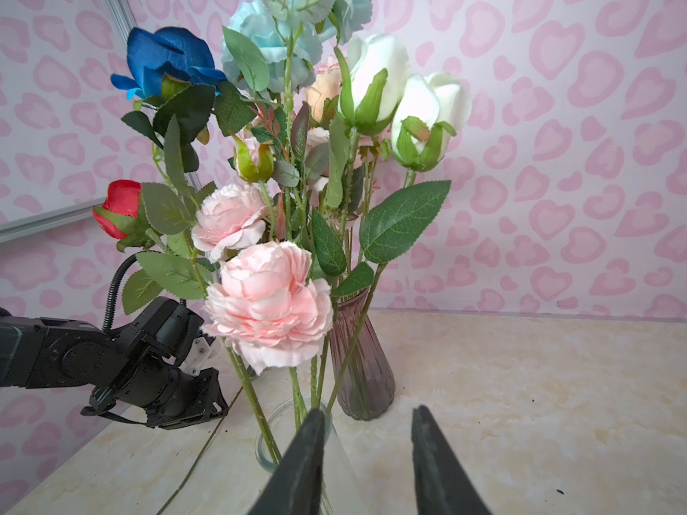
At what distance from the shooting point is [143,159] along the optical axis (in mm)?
794

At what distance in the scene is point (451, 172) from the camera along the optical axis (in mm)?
570

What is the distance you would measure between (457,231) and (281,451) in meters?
0.513

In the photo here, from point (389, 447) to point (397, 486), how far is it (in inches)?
2.01

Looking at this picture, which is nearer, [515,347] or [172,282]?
[172,282]

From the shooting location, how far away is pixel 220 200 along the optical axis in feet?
0.693

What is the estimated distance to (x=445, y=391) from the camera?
472 millimetres

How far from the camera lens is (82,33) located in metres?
0.699

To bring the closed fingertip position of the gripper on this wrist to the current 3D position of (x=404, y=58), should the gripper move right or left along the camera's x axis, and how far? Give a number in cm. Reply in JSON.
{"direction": "right", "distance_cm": 3.5}

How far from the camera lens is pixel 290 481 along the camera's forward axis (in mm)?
65

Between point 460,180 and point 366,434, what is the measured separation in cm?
46.7

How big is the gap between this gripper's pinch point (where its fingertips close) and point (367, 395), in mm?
385

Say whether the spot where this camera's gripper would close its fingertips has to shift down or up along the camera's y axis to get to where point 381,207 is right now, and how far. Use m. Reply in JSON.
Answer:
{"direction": "up", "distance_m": 0.082}

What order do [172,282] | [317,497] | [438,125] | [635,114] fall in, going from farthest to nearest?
1. [635,114]
2. [172,282]
3. [438,125]
4. [317,497]

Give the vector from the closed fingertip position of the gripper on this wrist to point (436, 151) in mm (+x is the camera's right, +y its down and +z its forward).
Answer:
(56, -117, 94)

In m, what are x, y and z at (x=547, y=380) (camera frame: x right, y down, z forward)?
(0.327, 0.185, 0.435)

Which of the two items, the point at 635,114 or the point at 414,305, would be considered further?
the point at 414,305

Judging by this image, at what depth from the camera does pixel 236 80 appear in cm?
24.7

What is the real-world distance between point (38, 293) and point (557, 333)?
1020 millimetres

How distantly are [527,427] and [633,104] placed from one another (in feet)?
1.592

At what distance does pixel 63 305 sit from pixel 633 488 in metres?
0.991

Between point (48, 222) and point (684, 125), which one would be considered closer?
point (684, 125)

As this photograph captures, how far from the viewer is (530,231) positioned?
543mm

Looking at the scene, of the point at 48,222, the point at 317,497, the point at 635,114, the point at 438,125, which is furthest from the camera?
the point at 48,222

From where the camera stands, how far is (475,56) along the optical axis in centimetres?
48.3

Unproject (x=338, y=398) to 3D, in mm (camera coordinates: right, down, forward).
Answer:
(-5, 228, 497)

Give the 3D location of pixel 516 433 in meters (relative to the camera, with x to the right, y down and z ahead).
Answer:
(0.242, 0.229, 0.381)
